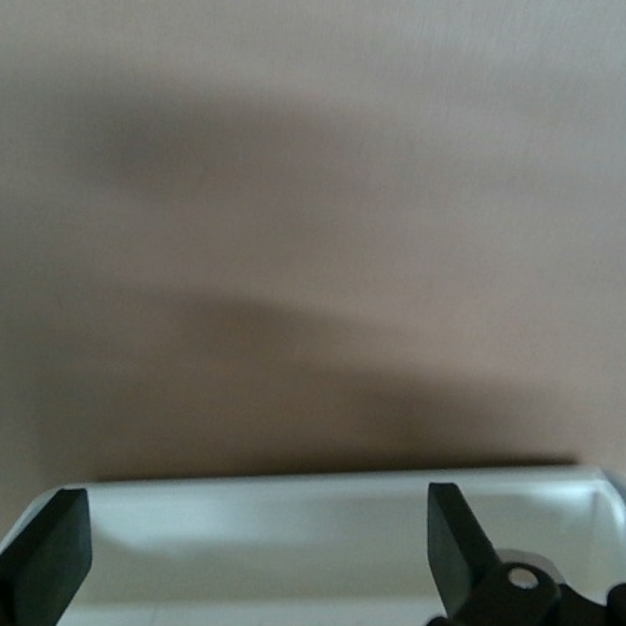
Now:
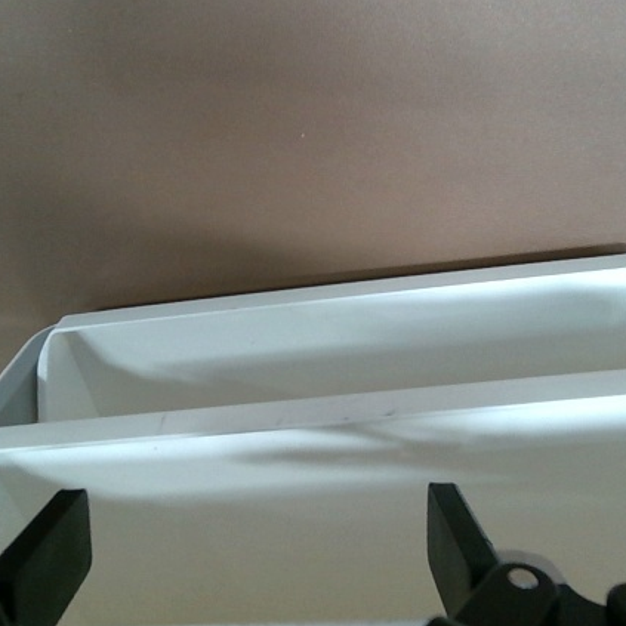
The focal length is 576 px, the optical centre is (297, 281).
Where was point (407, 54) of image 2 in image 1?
[387, 292]
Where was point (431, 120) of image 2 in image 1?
[406, 344]
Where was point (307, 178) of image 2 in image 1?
[297, 382]
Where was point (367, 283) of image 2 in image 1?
[346, 477]
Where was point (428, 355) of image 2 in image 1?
[398, 547]
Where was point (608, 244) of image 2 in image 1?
[559, 454]
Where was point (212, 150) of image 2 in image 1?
[217, 353]
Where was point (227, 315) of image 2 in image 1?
[217, 499]
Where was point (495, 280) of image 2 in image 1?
hidden
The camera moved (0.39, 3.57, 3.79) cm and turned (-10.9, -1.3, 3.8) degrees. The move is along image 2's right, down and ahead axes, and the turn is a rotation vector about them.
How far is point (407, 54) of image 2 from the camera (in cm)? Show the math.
Same point in image 1: (387, 292)
Lens distortion: small
Corrected for the turn = (387, 292) rotated by (10.9, 1.3, -3.8) degrees = (399, 175)
Parallax in y = 175 − 54 = 121 px
Pixels from centre = 175 − 281 = -106 px
Depth = (focal length × move down − pixels from centre × move ahead) ÷ parallax = (576 × 3.57 − (-106) × 3.79) ÷ 121 = (2056.32 − (-401.74)) ÷ 121 = 2458.06 ÷ 121 = 20.3 cm
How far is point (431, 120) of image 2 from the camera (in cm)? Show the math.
Same point in image 1: (406, 344)
Lens distortion: small
Corrected for the turn = (406, 344) rotated by (10.9, 1.3, -3.8) degrees = (420, 226)
Parallax in y = 226 − 120 = 106 px
Pixels from centre = 226 − 281 = -55 px
Depth = (focal length × move down − pixels from centre × move ahead) ÷ parallax = (576 × 3.57 − (-55) × 3.79) ÷ 106 = (2056.32 − (-208.45)) ÷ 106 = 2264.77 ÷ 106 = 21.4 cm
